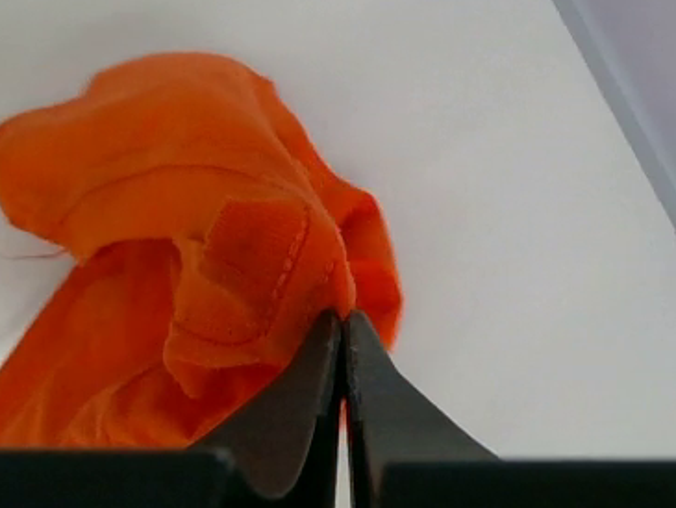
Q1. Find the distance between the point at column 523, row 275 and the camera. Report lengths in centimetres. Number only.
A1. 52

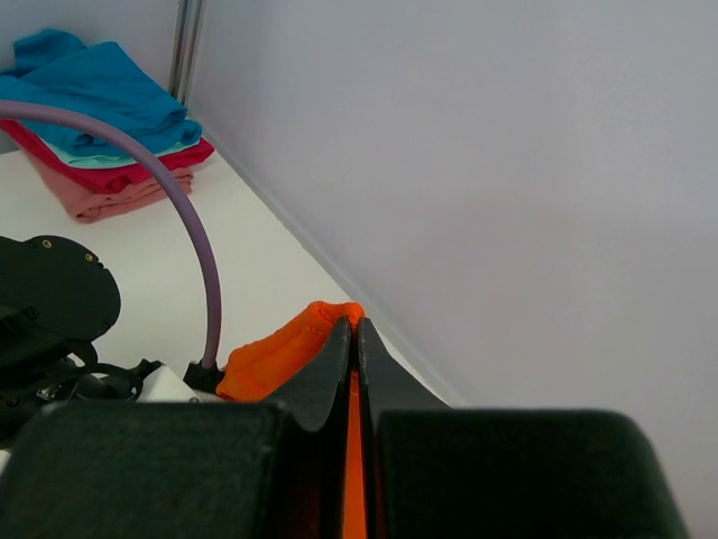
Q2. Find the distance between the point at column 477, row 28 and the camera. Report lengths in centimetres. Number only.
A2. 48

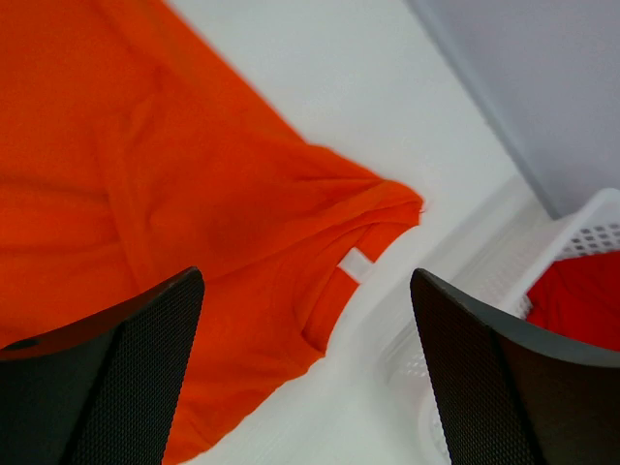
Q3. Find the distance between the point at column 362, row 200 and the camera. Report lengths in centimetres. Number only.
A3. 36

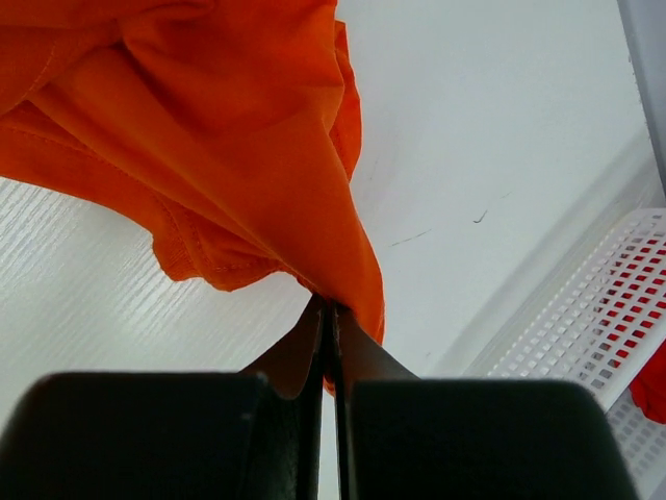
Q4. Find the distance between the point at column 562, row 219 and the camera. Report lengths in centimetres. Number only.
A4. 37

